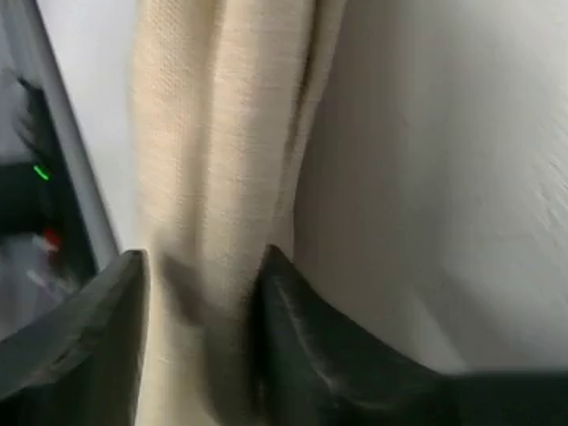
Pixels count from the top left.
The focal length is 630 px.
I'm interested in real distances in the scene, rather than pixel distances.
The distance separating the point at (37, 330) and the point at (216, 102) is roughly 6.0 centimeters.
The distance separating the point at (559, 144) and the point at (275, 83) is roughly 5.4 centimeters.
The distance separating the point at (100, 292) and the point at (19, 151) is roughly 41.3 centimeters.
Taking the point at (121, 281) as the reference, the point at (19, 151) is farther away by 35.9 centimeters.
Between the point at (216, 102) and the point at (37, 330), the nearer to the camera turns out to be the point at (37, 330).
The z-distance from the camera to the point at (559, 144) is 11.4 centimeters.
